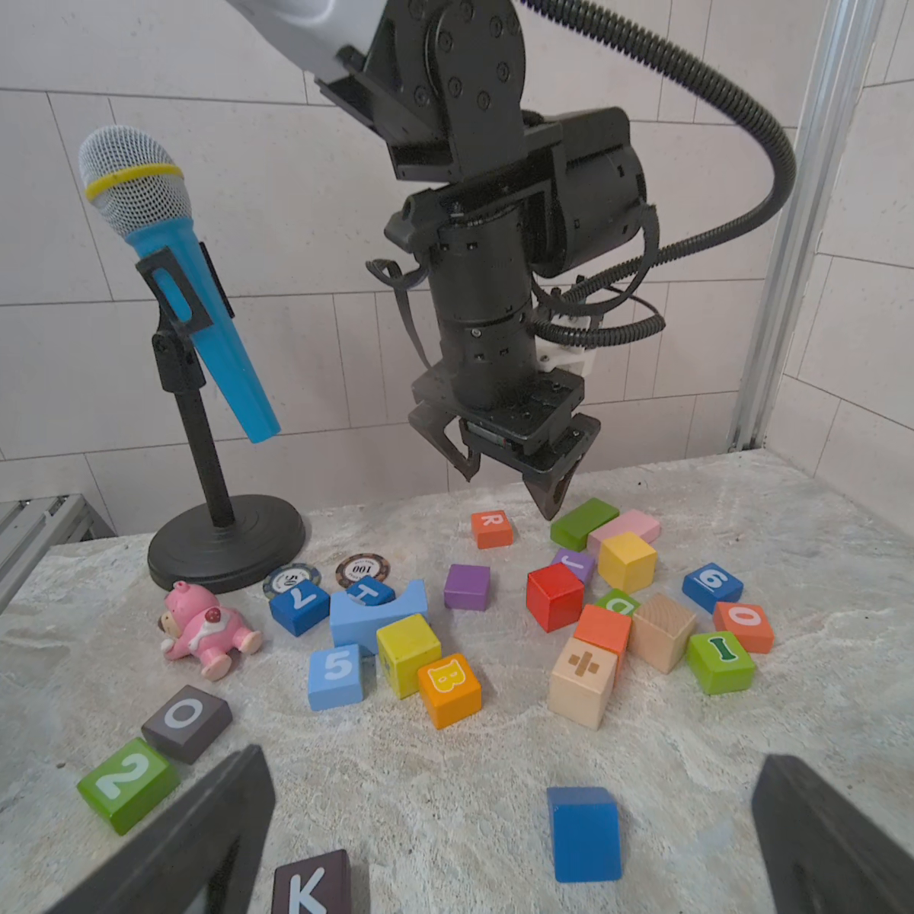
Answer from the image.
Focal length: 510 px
Question: From the camera's view, which of right or left makes the statement 'the blue block near column 580, row 807 lies to the ___ of the toy microphone' true?
(a) left
(b) right
Answer: b

Question: Which half, bottom or top, does the toy microphone occupy after the frame is given a three-quarter turn anticlockwise?
(a) bottom
(b) top
Answer: b

Question: In pixel coordinates where y counts downward from the top row, which of the blue block near column 580, row 807 or the toy microphone has the larger y value?
(a) the blue block
(b) the toy microphone
Answer: a

Question: When handing tools across in bottom-to-top image order, which of the toy microphone or the blue block near column 580, row 807 passes over last?
(a) the blue block
(b) the toy microphone
Answer: b

